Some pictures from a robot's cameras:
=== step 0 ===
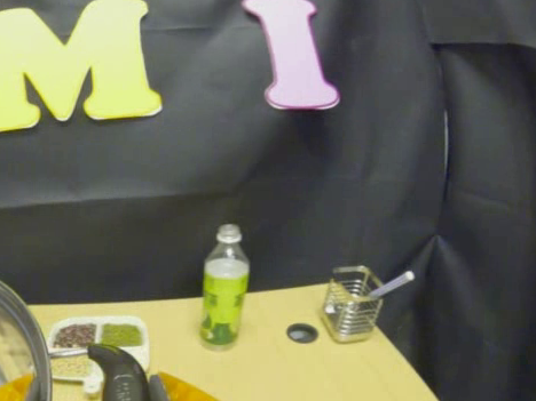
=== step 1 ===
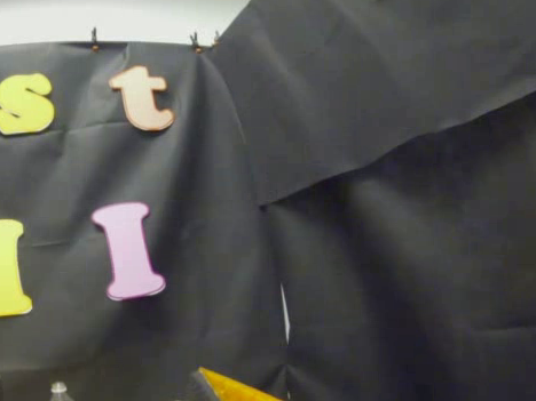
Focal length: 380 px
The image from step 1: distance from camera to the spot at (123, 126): 1.095 m
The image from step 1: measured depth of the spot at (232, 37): 1.250 m
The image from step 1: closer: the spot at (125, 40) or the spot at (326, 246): The spot at (326, 246)
